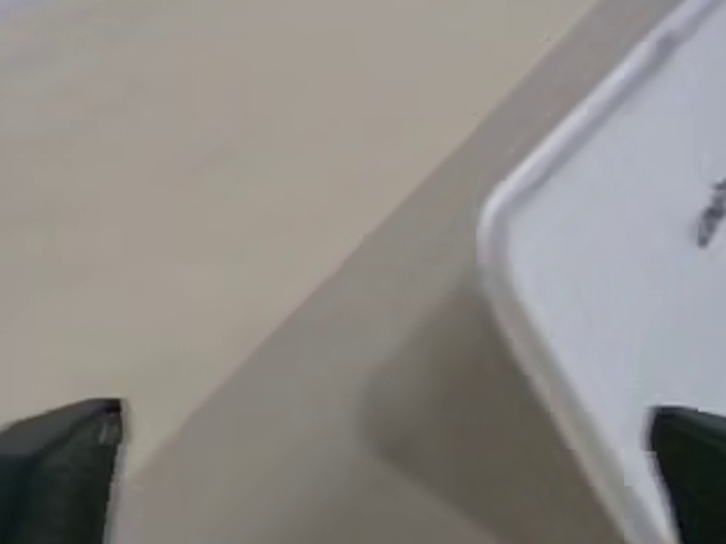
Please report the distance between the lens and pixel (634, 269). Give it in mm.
197 mm
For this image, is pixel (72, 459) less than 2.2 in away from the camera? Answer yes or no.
no
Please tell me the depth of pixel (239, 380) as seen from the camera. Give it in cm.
29.3 cm
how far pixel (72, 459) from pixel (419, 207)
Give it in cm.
29.3 cm
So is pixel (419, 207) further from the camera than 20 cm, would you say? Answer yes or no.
yes
